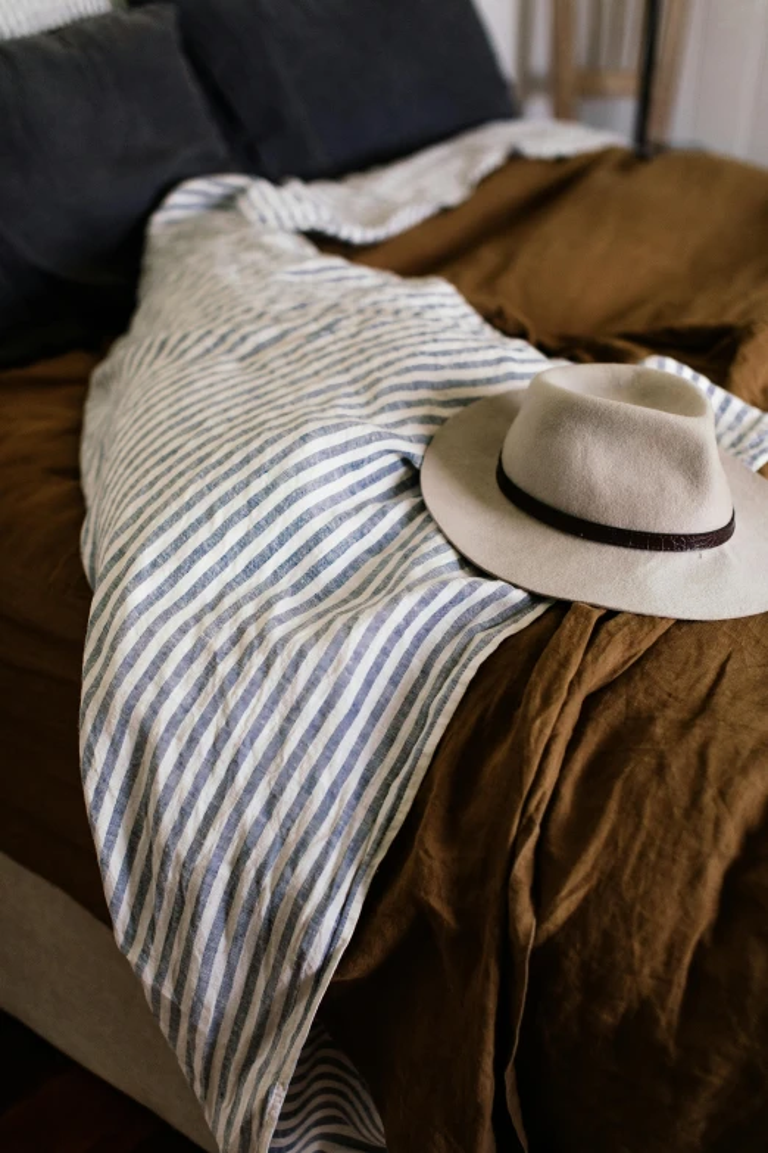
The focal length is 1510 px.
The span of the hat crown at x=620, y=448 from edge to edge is 17.1 centimeters.
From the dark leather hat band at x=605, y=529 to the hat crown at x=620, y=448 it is 6.5 centimeters.
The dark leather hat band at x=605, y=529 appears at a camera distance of 118.5 centimeters.
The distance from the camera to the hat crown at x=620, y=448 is 117.4 centimeters.
